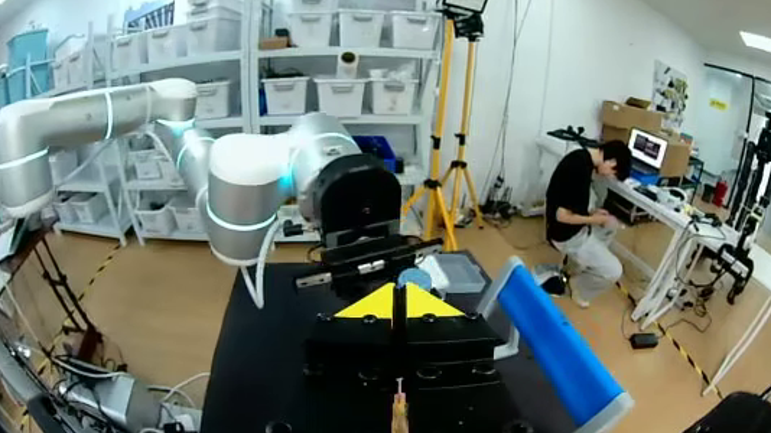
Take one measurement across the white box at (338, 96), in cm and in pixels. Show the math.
Real size ~ 25.2 cm
Edge pixels: (319, 96), (362, 98)
Size in pixels = sqrt((362 - 319)**2 + (98 - 96)**2) = 43 px
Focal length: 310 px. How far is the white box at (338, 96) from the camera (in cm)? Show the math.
Depth = focal length * real size / size in pixels = 310 * 25.2 / 43 = 181.7 cm
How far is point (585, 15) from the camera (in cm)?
240.1
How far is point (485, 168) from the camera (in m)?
2.731
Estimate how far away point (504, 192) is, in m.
2.839
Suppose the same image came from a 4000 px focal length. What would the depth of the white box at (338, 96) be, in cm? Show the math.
Depth = focal length * real size / size in pixels = 4000 * 25.2 / 43 = 2344.2 cm
